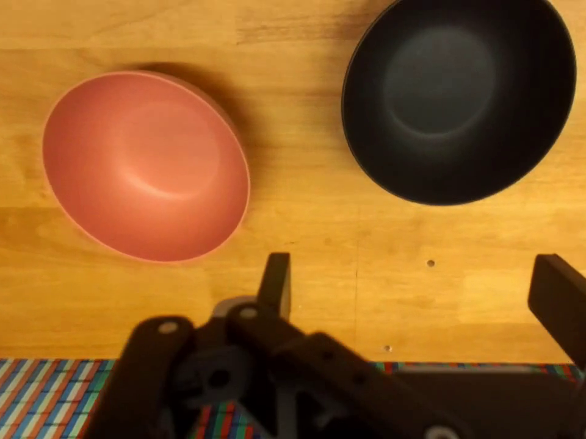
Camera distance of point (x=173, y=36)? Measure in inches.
15.2 in
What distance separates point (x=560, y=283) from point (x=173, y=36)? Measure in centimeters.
35.6 cm
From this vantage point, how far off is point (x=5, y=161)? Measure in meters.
0.460 m
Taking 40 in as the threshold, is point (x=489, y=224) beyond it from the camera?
no
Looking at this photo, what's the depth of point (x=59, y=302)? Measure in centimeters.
54.9 cm
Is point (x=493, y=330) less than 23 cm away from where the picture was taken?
no
